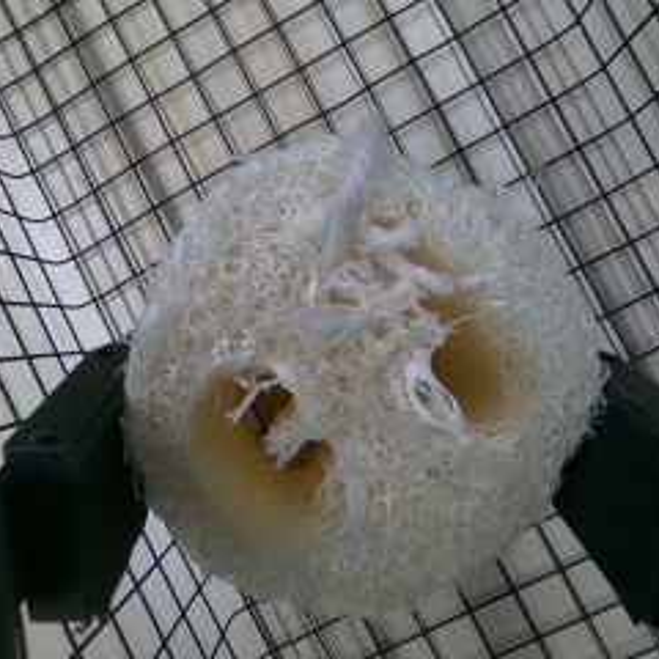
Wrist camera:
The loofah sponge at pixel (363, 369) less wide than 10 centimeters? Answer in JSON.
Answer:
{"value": true}
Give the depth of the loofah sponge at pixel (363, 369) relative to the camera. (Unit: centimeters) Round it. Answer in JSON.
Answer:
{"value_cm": 7}
